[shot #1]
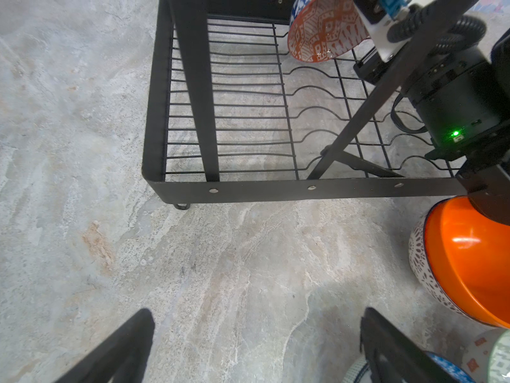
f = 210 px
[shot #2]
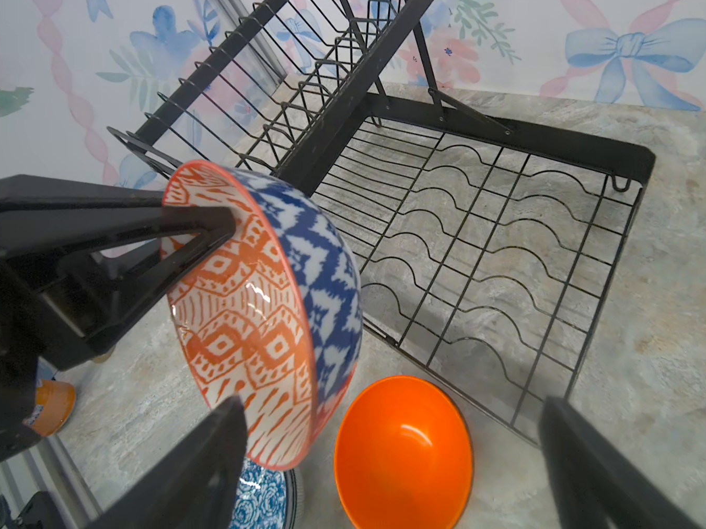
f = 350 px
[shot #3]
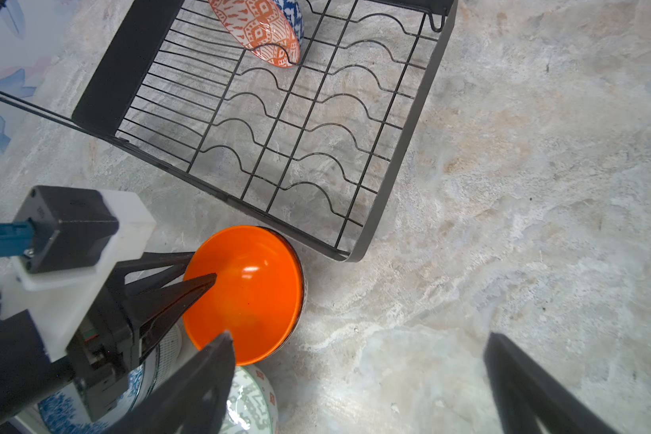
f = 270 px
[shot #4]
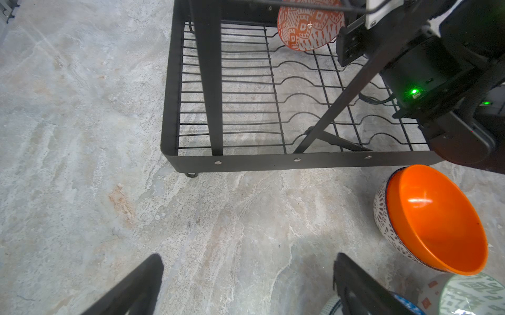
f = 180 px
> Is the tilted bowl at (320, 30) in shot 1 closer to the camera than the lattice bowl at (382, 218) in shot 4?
No
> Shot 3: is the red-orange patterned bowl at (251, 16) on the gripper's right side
No
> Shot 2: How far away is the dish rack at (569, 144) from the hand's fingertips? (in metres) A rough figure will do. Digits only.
0.38
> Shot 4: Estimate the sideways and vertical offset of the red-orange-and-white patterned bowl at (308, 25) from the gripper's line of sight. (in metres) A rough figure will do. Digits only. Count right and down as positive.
0.10, -0.14
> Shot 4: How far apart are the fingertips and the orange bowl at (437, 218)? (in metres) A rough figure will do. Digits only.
0.29
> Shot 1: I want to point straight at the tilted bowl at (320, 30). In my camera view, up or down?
up
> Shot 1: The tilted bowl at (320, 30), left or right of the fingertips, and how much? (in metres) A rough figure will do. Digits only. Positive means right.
0.09
